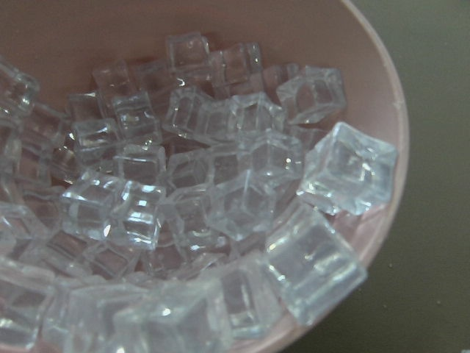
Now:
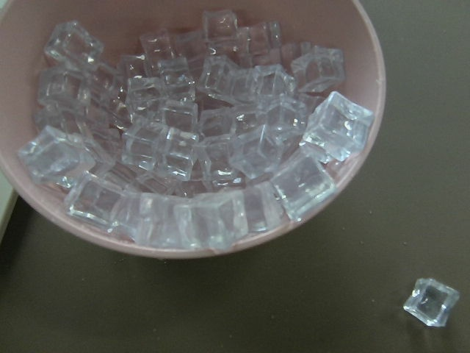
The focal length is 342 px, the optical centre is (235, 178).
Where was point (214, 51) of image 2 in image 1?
[182, 82]
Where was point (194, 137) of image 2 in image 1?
[159, 192]
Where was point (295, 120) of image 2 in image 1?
[288, 160]
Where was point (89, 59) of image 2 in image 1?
[23, 102]
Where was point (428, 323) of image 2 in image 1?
out of view
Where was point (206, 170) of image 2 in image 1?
[178, 231]
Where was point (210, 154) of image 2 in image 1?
[181, 211]
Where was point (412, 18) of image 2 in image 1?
[407, 31]
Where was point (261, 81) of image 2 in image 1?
[241, 115]
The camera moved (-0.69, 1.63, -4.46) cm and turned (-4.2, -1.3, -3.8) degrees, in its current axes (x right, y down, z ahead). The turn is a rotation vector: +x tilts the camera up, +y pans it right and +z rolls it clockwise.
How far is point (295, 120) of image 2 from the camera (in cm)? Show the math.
Match in image 1: (288, 160)
Lens distortion: small
Corrected for the turn = (288, 160) rotated by (4.2, 1.3, 3.8) degrees = (298, 138)
Parallax in y = 138 - 120 = 18 px
Pixels from centre = 138 - 178 = -40 px
Depth = (focal length * move down - pixels from centre * move ahead) / parallax = (342 * 1.63 - (-40) * (-4.46)) / 18 = (557.46 - 178.4) / 18 = 379.06 / 18 = 21.1 cm
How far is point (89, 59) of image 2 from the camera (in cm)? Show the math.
Match in image 1: (23, 102)
Lens distortion: small
Corrected for the turn = (23, 102) rotated by (4.2, 1.3, 3.8) degrees = (36, 63)
Parallax in x = 36 - 89 = -53 px
Pixels from centre = 36 - 235 = -199 px
Depth = (focal length * move right - pixels from centre * move ahead) / parallax = (342 * (-0.69) - (-199) * (-4.46)) / (-53) = (-235.98 - 887.54) / (-53) = -1123.52 / (-53) = 21.2 cm
